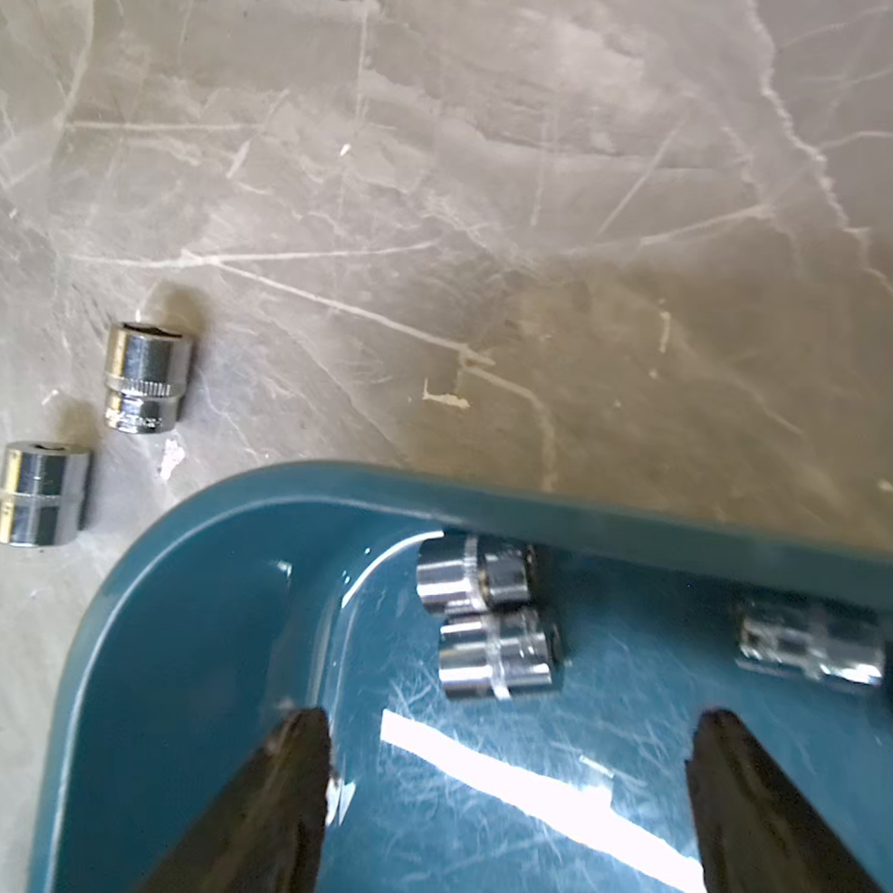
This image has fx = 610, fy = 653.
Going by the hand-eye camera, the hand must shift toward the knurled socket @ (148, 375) up.
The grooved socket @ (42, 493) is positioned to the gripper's left.
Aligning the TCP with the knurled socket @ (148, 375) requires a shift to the left.
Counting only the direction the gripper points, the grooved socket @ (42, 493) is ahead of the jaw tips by 7.6cm.
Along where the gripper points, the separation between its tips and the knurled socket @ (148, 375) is 8.3cm.
